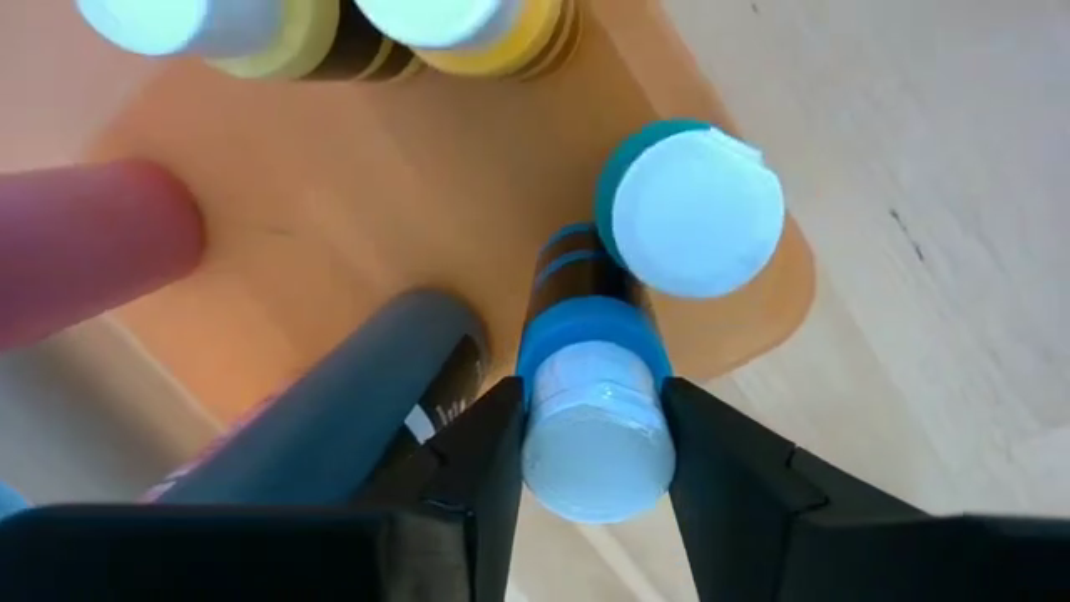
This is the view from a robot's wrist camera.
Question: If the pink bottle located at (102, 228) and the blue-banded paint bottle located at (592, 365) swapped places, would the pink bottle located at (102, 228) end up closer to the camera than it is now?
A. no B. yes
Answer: B

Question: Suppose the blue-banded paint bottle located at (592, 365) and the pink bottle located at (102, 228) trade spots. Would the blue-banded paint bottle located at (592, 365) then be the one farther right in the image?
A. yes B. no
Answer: B

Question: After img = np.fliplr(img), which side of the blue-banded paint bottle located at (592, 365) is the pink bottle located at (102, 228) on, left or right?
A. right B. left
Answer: A

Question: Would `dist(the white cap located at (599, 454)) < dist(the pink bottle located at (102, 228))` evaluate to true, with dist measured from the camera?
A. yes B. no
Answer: A

